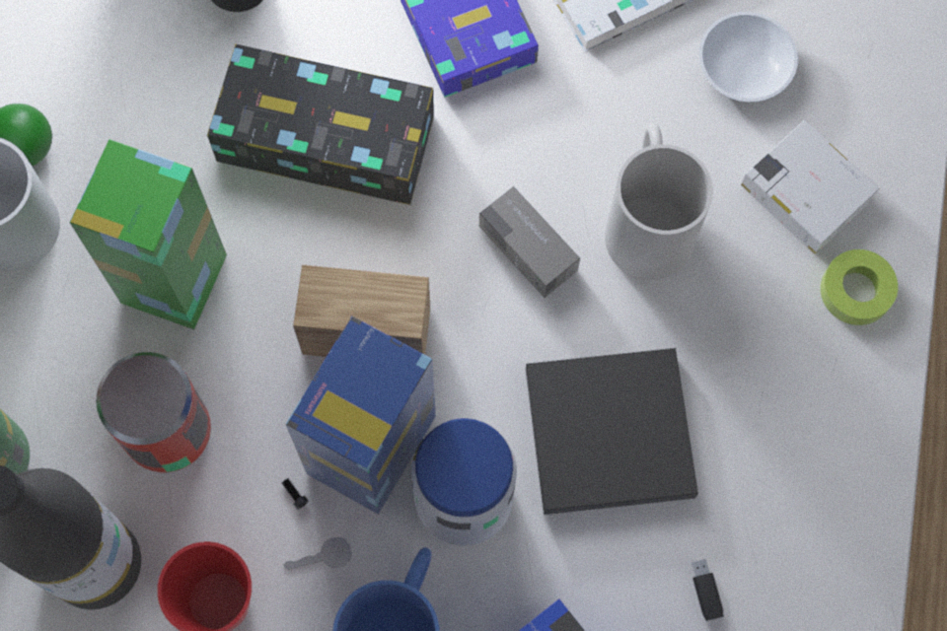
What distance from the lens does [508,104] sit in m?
1.457

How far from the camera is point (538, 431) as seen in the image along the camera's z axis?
134.6cm

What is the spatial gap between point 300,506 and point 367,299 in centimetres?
17.9

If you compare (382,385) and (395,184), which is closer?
(382,385)

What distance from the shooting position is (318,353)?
4.513ft

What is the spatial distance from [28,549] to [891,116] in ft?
2.712

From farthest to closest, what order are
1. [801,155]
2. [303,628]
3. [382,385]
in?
[801,155] → [303,628] → [382,385]

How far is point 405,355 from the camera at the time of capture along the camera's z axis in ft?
3.952

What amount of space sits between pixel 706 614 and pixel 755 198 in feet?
1.201

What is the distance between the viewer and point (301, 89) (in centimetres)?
139.5

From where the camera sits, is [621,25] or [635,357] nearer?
[635,357]

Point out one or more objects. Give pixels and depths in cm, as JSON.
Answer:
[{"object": "bottle", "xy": [65, 538], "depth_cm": 113.0}, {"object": "box", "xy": [364, 414], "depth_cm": 119.1}]

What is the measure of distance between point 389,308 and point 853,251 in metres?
0.404

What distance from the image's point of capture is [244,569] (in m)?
1.258

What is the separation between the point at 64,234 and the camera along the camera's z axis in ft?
4.646

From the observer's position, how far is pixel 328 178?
55.58 inches

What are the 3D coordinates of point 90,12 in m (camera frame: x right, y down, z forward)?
(-0.346, -0.274, 1.481)

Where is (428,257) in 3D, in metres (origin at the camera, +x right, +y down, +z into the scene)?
(-0.039, -0.050, 1.412)
